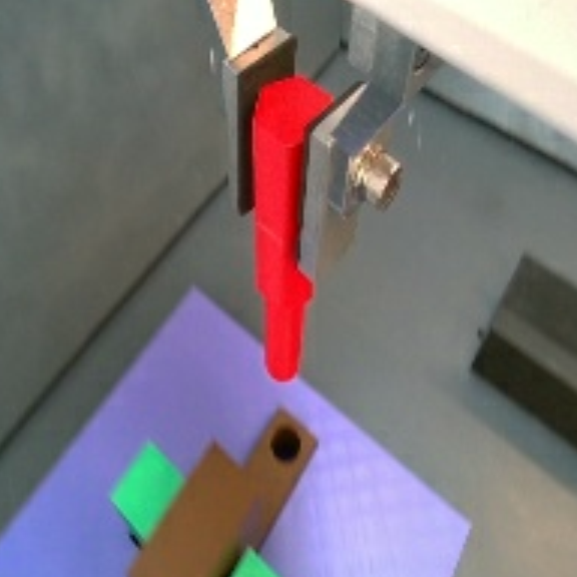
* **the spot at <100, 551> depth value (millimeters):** 271
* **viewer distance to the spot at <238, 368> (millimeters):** 332
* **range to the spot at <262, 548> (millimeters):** 276
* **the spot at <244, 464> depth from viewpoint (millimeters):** 289
